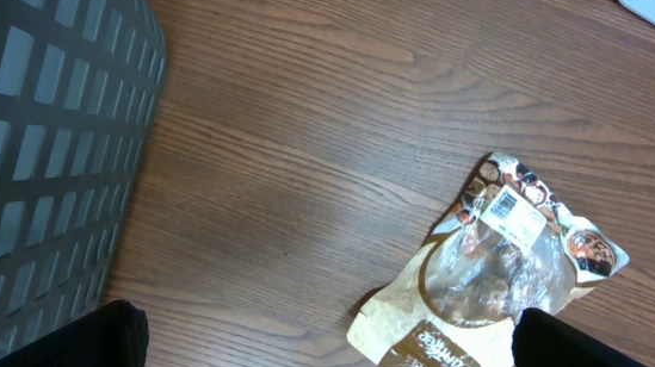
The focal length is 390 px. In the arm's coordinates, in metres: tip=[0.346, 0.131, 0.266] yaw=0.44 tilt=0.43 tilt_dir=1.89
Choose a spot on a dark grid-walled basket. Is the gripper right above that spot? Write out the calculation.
Dark grid-walled basket: pixel (56, 56)
Where the gripper would land: (309, 214)
Offset right in the image ≈ -0.123 m
Offset up in the image ≈ 0.092 m
Image right, in the arm's axes = (cos(yaw), sin(yaw)) = (cos(0.44), sin(0.44)) = (0.905, 0.426)
Image up, in the arm's axes = (-sin(yaw), cos(yaw)) = (-0.426, 0.905)
Move = offset right × image right + offset up × image up = -0.123 × (0.905, 0.426) + 0.092 × (-0.426, 0.905) = (-0.151, 0.031) m
Goal = tip + move = (0.346, 0.131) + (-0.151, 0.031) = (0.195, 0.162) m
Distance to move = √((-0.151)² + 0.031²) = 0.154 m
Lined up (within 0.02 m)? 0.154 ≥ 0.02, so no
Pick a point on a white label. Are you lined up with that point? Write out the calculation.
White label: pixel (512, 216)
Where the gripper would land: (309, 214)
Offset right in the image ≈ 0.182 m
Offset up in the image ≈ 0.003 m
Image right, in the arm's axes = (cos(yaw), sin(yaw)) = (cos(0.44), sin(0.44)) = (0.905, 0.426)
Image up, in the arm's axes = (-sin(yaw), cos(yaw)) = (-0.426, 0.905)
Move = offset right × image right + offset up × image up = 0.182 × (0.905, 0.426) + 0.003 × (-0.426, 0.905) = (0.163, 0.080) m
Goal = tip + move = (0.346, 0.131) + (0.163, 0.080) = (0.509, 0.211) m
Distance to move = √(0.163² + 0.080²) = 0.182 m
Lined up (within 0.02 m)? 0.182 ≥ 0.02, so no
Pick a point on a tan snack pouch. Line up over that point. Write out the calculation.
Tan snack pouch: pixel (512, 256)
Where the gripper would land: (309, 214)
Offset right in the image ≈ 0.180 m
Offset up in the image ≈ -0.033 m
Image right, in the arm's axes = (cos(yaw), sin(yaw)) = (cos(0.44), sin(0.44)) = (0.905, 0.426)
Image up, in the arm's axes = (-sin(yaw), cos(yaw)) = (-0.426, 0.905)
Move = offset right × image right + offset up × image up = 0.180 × (0.905, 0.426) + (-0.033) × (-0.426, 0.905) = (0.177, 0.047) m
Goal = tip + move = (0.346, 0.131) + (0.177, 0.047) = (0.523, 0.178) m
Distance to move = √(0.177² + 0.047²) = 0.183 m
Lined up before moving (within 0.02 m)? 0.183 ≥ 0.02, so no
